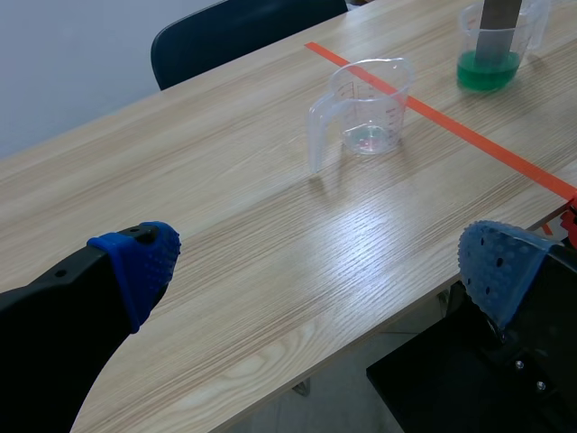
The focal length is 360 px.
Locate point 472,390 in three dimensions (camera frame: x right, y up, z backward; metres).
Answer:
(0.237, -0.216, -0.456)

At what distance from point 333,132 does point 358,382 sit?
73.2cm

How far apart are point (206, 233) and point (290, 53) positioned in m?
0.433

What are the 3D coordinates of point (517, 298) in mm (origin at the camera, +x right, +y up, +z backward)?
(52, -17, -81)

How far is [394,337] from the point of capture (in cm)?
100.8

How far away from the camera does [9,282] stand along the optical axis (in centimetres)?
41.5

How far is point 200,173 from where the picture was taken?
0.482 meters

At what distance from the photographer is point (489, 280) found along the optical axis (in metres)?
0.090

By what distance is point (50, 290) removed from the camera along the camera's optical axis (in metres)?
0.068

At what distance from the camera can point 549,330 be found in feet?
0.241

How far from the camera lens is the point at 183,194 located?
0.460 meters

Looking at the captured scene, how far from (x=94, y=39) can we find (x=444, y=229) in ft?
2.992

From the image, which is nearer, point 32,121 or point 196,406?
point 196,406

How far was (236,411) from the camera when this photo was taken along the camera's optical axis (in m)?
0.280

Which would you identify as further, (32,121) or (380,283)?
(32,121)

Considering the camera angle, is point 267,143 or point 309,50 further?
point 309,50

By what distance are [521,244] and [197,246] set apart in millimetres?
355
